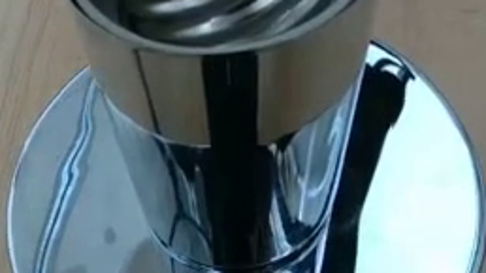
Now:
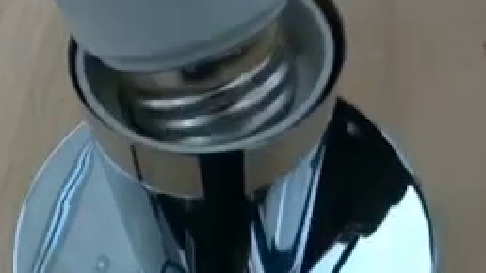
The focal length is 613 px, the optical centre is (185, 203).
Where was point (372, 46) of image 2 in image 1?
[388, 0]
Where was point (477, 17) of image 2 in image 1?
out of view
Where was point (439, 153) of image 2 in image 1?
[469, 114]
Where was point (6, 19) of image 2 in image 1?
out of view
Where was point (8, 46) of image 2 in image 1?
out of view
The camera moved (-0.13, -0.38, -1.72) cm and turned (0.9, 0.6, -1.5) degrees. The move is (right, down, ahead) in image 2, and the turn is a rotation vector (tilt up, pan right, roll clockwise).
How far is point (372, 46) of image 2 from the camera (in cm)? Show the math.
Same point in image 1: (388, 0)
Lens distortion: small
Corrected for the turn = (388, 0) rotated by (-0.9, -0.6, 1.5) degrees = (385, 17)
Disparity in y = 17 − 46 = -29 px
Pixels from centre = 17 − 203 = -186 px
Depth = (focal length × move down − pixels from centre × move ahead) ÷ disparity = (613 × (-0.38) − (-186) × (-1.72)) ÷ (-29) = (-232.94 − 319.92) ÷ (-29) = -552.86 ÷ (-29) = 19.1 cm
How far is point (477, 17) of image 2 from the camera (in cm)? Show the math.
Same point in image 1: out of view, so can't triangulate
Depth ≈ 18.8 cm
